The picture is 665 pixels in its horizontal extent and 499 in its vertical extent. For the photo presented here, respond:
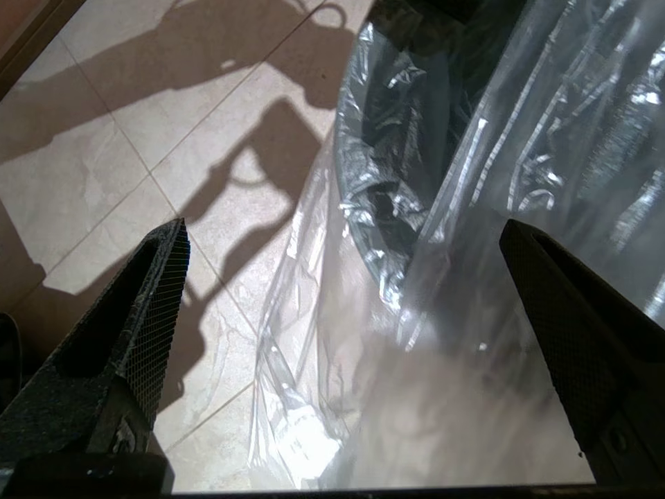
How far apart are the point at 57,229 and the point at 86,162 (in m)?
0.11

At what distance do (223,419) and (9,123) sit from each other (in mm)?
590

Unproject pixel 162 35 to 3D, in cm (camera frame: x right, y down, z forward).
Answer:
(-24.0, -30.1, 61.6)

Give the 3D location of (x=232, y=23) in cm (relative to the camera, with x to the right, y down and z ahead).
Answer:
(-13.3, -29.9, 58.3)

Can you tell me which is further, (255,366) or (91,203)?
(91,203)

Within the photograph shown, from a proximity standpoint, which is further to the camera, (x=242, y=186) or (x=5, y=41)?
(x=5, y=41)

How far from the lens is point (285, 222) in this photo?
529 mm

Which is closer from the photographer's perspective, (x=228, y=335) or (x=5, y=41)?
(x=228, y=335)

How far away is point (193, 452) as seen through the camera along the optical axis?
530 mm

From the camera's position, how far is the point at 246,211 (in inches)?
21.47

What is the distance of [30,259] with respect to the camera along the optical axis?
2.121ft

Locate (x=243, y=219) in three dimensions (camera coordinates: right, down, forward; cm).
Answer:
(-11.0, -3.7, 54.5)

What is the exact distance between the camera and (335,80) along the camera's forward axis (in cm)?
53.0

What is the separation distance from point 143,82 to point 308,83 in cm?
25.1

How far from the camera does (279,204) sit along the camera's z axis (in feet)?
1.75

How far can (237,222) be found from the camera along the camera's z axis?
1.797 feet

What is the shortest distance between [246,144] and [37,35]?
16.60 inches

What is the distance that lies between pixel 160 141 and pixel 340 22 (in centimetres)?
28.1

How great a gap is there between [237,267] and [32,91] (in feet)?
1.55

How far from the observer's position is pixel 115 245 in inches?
23.69

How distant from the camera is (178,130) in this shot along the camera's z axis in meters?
0.59
